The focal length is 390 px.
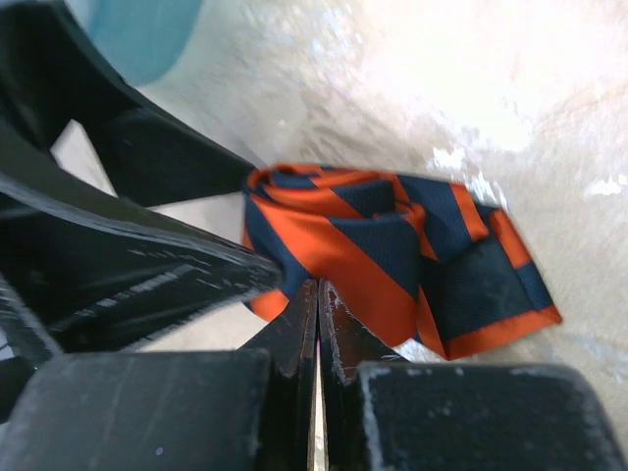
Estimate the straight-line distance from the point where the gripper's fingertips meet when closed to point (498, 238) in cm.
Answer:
7.6

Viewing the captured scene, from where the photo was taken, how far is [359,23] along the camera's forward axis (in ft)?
0.627

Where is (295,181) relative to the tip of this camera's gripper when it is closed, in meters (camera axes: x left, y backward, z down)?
(0.009, -0.007, -0.042)

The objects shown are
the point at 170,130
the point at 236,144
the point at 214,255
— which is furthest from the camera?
the point at 236,144

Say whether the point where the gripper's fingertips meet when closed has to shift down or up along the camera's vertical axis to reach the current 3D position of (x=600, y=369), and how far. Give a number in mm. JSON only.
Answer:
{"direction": "down", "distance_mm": 29}

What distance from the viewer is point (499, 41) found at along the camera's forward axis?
15.6cm

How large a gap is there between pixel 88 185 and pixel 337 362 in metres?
0.091

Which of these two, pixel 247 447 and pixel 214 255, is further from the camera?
pixel 214 255

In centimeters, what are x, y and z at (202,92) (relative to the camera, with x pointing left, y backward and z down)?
(8.1, -26.0, -10.1)

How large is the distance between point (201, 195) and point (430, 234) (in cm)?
12.5

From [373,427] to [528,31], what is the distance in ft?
0.563

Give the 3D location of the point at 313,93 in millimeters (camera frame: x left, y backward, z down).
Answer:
(5, -209, -80)

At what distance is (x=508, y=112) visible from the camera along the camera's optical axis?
15.5 cm

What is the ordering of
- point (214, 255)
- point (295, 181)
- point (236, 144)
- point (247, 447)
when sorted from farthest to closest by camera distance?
point (236, 144), point (295, 181), point (214, 255), point (247, 447)

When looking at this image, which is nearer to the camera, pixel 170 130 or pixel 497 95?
pixel 497 95

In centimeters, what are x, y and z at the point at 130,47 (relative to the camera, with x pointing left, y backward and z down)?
(15.1, -30.1, -15.3)

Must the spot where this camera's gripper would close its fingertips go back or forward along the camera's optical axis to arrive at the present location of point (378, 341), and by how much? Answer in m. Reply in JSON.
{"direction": "back", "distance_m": 0.061}

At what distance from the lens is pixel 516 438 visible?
0.030 metres

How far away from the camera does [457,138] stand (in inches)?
6.56

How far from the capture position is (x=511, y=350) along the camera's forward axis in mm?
158

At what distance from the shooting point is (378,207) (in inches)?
5.96

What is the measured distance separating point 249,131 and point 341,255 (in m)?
0.131

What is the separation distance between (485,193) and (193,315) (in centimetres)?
12.7

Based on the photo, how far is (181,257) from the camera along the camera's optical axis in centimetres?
13.0

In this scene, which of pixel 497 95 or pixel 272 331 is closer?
pixel 272 331

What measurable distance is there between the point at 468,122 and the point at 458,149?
1.2 cm

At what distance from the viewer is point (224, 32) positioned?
24.5 cm
